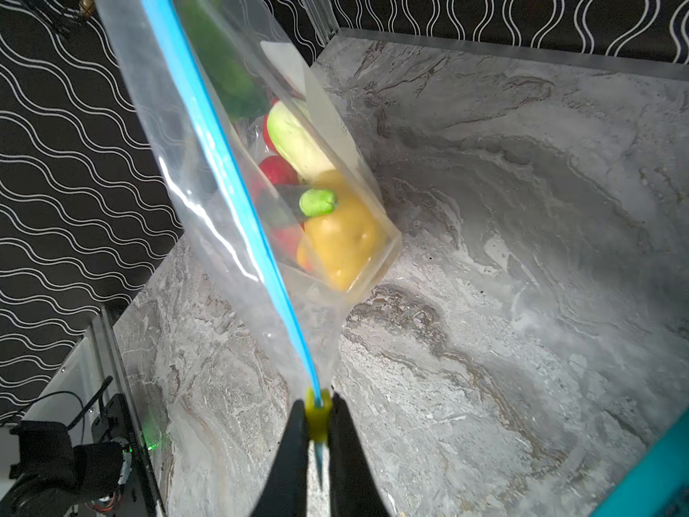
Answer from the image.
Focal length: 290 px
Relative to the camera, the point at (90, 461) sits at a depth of 34.7 cm.
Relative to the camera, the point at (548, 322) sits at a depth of 27.6 cm.
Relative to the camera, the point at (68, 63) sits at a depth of 36.9 cm.
